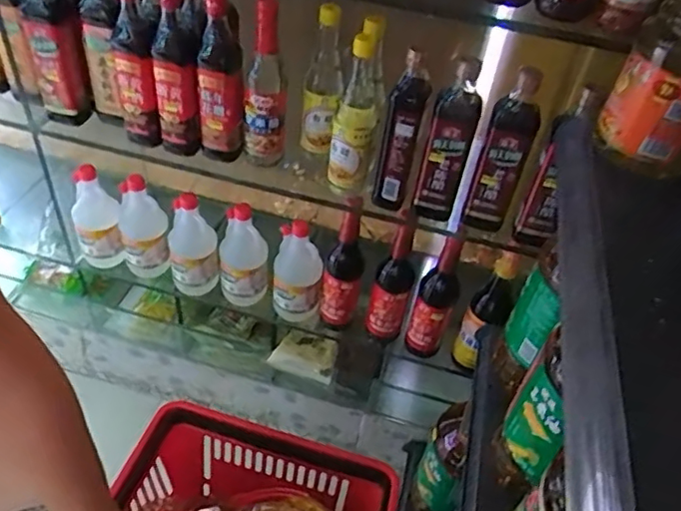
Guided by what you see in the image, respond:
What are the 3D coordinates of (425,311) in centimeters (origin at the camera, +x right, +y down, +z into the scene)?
(15.1, 10.0, 103.2)

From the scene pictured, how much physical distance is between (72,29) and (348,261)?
0.574 meters

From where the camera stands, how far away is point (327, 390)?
1.289m

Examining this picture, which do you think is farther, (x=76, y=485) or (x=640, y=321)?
(x=640, y=321)

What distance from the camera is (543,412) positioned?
639 millimetres

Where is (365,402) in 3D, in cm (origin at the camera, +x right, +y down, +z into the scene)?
(5.6, 32.4, 128.0)

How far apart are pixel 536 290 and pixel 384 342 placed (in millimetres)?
419

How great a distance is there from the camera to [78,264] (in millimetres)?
1215

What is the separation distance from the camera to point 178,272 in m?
1.133

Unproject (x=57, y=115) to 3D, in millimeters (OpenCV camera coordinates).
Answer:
(-497, -246, 1021)

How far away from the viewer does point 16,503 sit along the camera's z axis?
36.7 centimetres

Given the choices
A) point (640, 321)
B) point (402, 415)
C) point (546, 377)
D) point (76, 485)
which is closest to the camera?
point (76, 485)

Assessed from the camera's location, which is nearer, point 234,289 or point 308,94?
point 308,94

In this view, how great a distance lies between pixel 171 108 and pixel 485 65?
1.551ft

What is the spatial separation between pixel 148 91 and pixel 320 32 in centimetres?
27.5

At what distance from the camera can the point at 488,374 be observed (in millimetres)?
933

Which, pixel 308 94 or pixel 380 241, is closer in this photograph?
pixel 308 94

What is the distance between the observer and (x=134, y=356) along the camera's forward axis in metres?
1.392

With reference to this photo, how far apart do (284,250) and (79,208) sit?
16.14 inches

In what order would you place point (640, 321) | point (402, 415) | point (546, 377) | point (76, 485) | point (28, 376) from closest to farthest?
point (28, 376)
point (76, 485)
point (546, 377)
point (640, 321)
point (402, 415)

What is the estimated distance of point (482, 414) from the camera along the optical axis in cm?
93.8

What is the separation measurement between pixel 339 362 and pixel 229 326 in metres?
0.284

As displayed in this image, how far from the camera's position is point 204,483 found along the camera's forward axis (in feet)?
2.731
